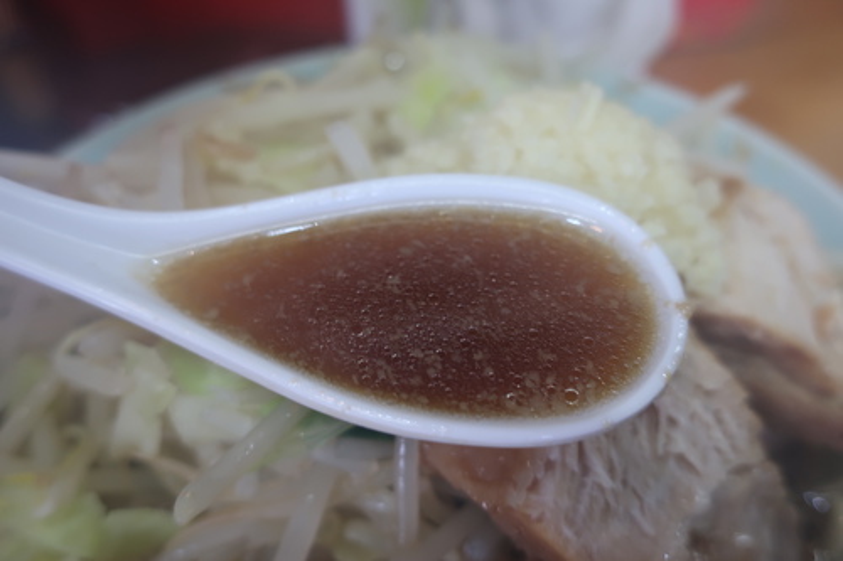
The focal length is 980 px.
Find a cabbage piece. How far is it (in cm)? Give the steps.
Location: (142, 405)
Edges: (134, 455), (152, 347)
Span in the image = √((152 − 134)² + (455 − 347)²) = 109 px
Real span ≈ 2.0 cm
Distance from the camera = focal length × real span ÷ span in the image = 980 × 2.0 ÷ 109 = 18.0 cm
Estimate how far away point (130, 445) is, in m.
0.18
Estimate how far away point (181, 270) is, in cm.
17.6
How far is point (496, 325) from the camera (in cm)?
16.8
